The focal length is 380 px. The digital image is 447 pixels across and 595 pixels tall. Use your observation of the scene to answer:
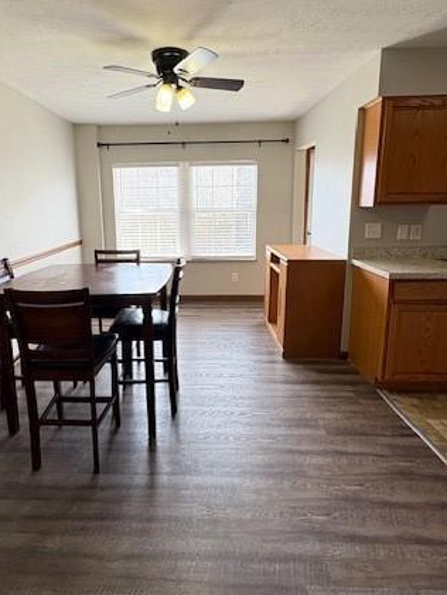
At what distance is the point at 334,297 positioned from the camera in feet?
11.4

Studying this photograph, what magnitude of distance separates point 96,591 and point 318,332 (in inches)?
103

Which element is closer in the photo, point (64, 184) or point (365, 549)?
point (365, 549)

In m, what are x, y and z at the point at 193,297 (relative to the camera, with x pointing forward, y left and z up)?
(5.53, 0.48, 0.02)

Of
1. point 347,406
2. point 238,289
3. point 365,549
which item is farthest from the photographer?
point 238,289

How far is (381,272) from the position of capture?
283 cm

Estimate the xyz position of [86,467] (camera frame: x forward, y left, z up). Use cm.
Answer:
(210, 77, -93)

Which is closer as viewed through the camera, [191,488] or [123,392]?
[191,488]

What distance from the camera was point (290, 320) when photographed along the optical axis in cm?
354

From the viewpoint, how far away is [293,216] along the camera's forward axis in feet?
17.2

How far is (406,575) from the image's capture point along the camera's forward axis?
1.62 metres

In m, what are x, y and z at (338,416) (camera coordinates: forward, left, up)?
(2.69, -0.74, -0.77)

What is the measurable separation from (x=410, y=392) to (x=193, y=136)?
3.86 m

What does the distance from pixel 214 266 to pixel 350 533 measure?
3991mm

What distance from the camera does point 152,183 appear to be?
5092 mm

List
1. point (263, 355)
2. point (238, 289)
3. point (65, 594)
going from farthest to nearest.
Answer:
point (238, 289), point (263, 355), point (65, 594)

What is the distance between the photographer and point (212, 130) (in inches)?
194

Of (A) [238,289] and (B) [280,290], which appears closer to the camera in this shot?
(B) [280,290]

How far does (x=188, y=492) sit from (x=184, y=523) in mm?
189

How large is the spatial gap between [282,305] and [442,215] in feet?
4.85

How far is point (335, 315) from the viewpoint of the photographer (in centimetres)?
353

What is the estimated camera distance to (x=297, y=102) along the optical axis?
4.05m

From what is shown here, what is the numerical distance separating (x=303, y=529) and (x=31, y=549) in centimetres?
116
